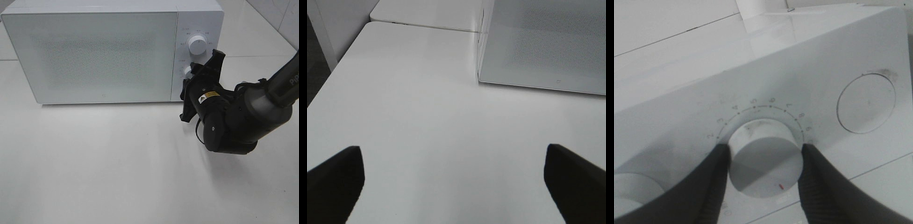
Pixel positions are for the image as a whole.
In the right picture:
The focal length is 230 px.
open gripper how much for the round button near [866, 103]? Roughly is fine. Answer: 34 mm
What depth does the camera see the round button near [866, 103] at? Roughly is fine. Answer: 125 mm
